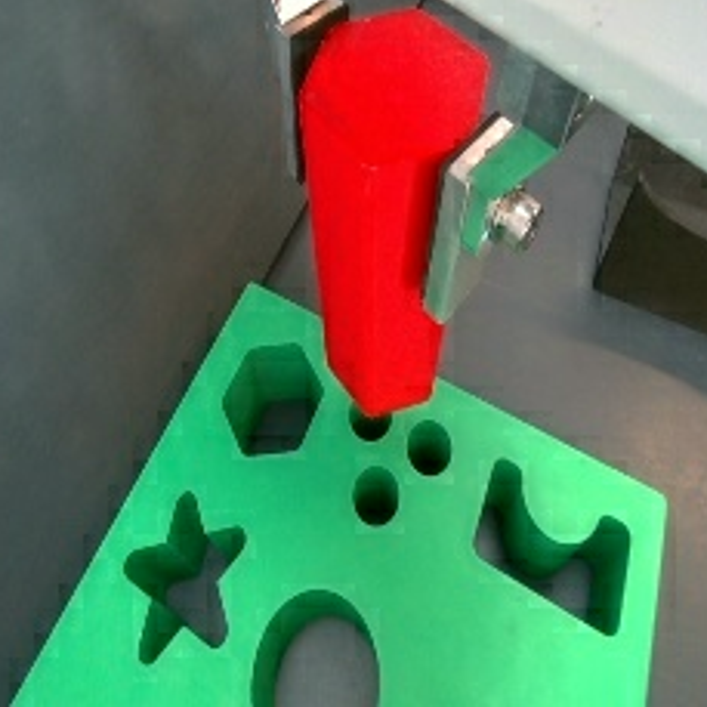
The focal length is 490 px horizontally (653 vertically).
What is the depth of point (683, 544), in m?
0.26
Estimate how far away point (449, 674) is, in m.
0.19
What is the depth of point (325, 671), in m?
0.24
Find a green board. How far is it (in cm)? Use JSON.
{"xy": [331, 523], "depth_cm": 22.4}
